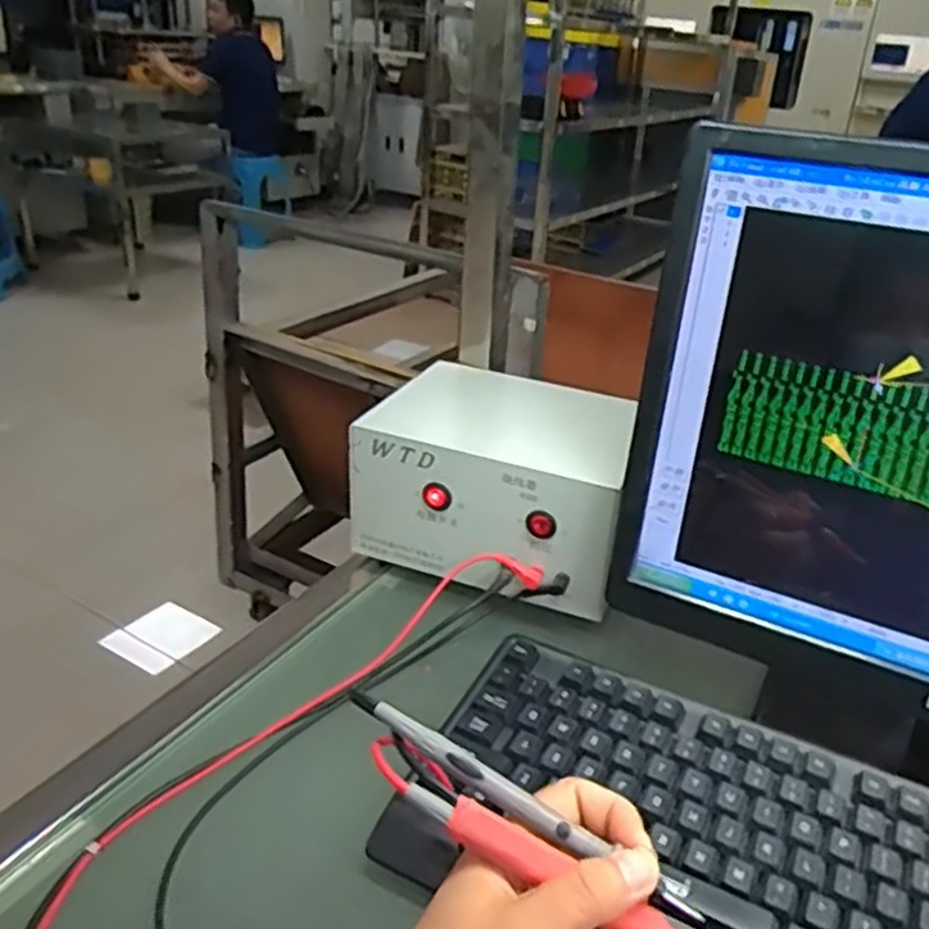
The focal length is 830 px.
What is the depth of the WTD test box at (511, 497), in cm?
64.1
